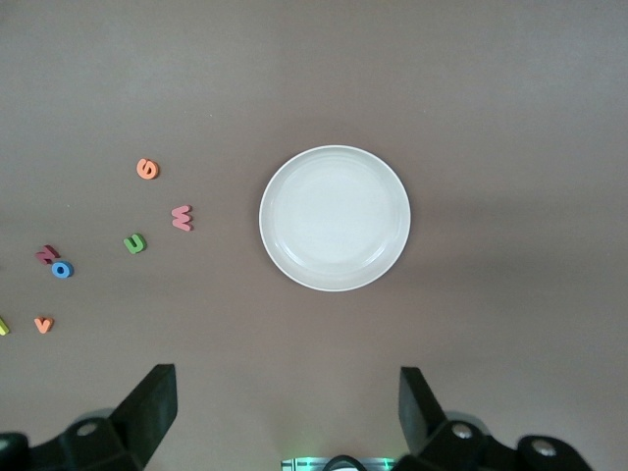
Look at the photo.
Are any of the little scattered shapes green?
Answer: Yes, there is a green one among the small shapes on the left.
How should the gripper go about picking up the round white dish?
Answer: Grip it gently by the rim and keep it level as you lift.
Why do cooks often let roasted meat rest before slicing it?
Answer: Resting helps the meat hold on to its juices when it is cut.
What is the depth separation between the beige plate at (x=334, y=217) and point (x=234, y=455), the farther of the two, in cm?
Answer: 12.9 cm
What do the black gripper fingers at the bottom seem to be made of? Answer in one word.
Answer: Plastic
